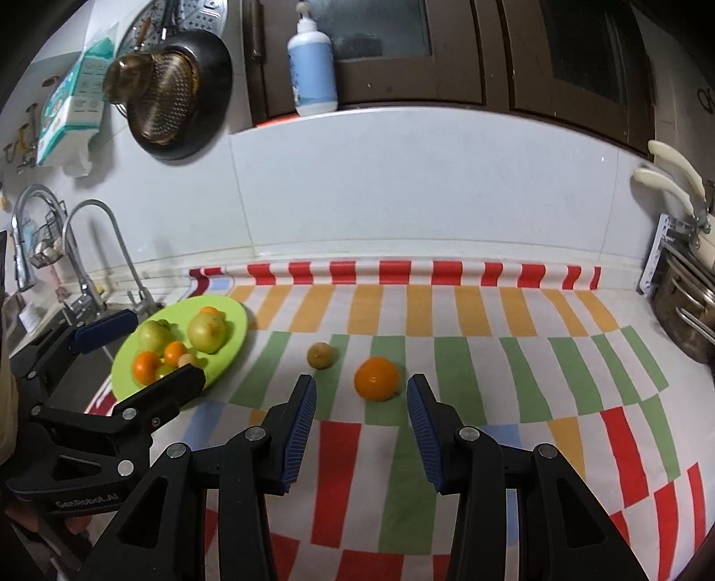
Looking through the camera, the spot at (x=341, y=75) is about 0.299m away.
Between the spot at (x=523, y=419) and the spot at (x=266, y=326), the one that lies farther from the camera is the spot at (x=266, y=326).
The real-world distance between the spot at (x=306, y=412) and the spot at (x=380, y=496) is approximately 0.126m.
Straight-line distance, the spot at (x=523, y=419) to the spot at (x=264, y=198): 0.423m.
The image puts the spot at (x=174, y=125) at a depth of 0.258m.
A straight line from the spot at (x=341, y=75) to the spot at (x=174, y=125) would be 0.255m long.
In the comparison between the spot at (x=264, y=198) and the spot at (x=380, y=496), the closer to the camera is the spot at (x=380, y=496).
